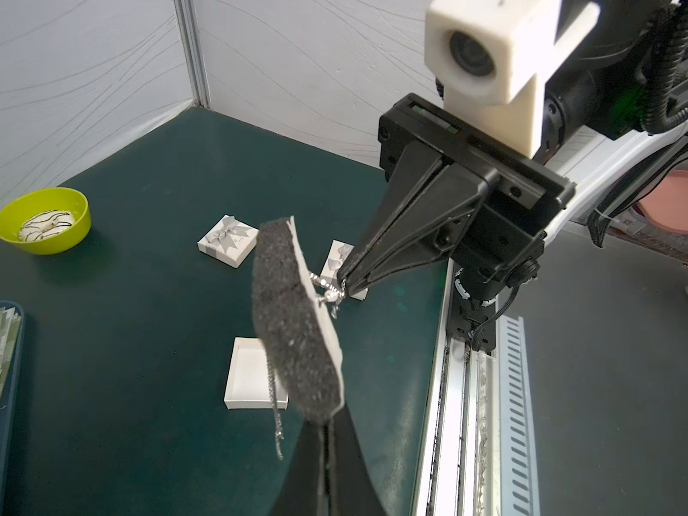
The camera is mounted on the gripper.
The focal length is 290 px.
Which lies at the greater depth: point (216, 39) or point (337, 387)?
point (216, 39)
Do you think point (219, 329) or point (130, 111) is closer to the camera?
point (219, 329)
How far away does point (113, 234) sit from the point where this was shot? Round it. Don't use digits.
forty-six centimetres
